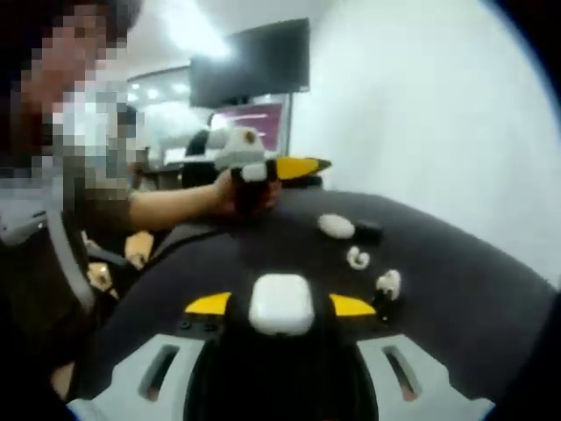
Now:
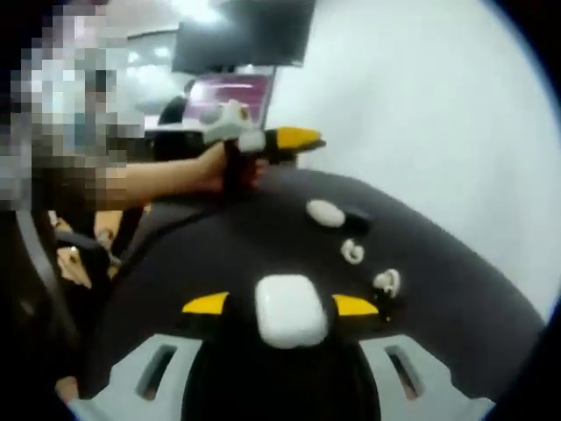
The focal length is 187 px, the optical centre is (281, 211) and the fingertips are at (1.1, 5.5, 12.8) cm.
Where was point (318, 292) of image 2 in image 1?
[310, 286]
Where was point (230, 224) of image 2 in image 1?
[243, 239]
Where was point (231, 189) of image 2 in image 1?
[245, 210]
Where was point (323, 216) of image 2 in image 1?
[333, 228]
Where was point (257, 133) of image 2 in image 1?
[261, 158]
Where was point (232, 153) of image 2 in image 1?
[238, 177]
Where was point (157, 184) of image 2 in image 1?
[177, 208]
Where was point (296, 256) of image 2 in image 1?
[303, 265]
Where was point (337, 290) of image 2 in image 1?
[335, 292]
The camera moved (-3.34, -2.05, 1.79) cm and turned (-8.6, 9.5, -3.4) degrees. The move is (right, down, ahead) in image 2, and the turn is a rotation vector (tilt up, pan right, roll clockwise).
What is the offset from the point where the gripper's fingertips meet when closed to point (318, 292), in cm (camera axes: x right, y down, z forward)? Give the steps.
In image 1: (310, 286)
Lens distortion: small
Corrected for the turn = (310, 286) rotated by (8.6, -9.5, 3.4) degrees = (275, 255)
Parallax in x = 275 - 318 = -43 px
Pixels from centre = 275 - 281 = -6 px
Depth = (focal length · move right - pixels from centre · move ahead) / parallax = (187 · (-3.34) - (-6) · 1.79) / (-43) = (-624.58 - (-10.74)) / (-43) = -613.84 / (-43) = 14.3 cm
Right of the camera ≈ 3.1 cm
Down from the camera ≈ 6.7 cm
Offset = (right, down, depth) - fingertips = (3.1, 6.7, 14.3) - (1.1, 5.5, 12.8) = (2.0, 1.2, 1.5) cm
If I closed now, would that point be between the fingertips? no
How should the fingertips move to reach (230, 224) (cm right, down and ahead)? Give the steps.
In image 1: (243, 239)
Lens distortion: small
Corrected for the turn = (243, 239) rotated by (8.6, -9.5, 3.4) degrees = (209, 208)
Parallax in x = 209 - 230 = -21 px
Pixels from centre = 209 - 281 = -72 px
Depth = (focal length · move right - pixels from centre · move ahead) / parallax = (187 · (-3.34) - (-72) · 1.79) / (-21) = (-624.58 - (-128.88)) / (-21) = -495.7 / (-21) = 23.6 cm
Right of the camera = (x - centre x) · depth / focal length = (230 - 281) · 23.6 / 187 = -6.4 cm
Down from the camera = (y - centre y) · depth / focal length = (224 - 211) · 23.6 / 187 = 1.6 cm
Offset = (right, down, depth) - fingertips = (-6.4, 1.6, 23.6) - (1.1, 5.5, 12.8) = (-7.5, -3.9, 10.8) cm
If I closed now, would that point be between the fingertips? no
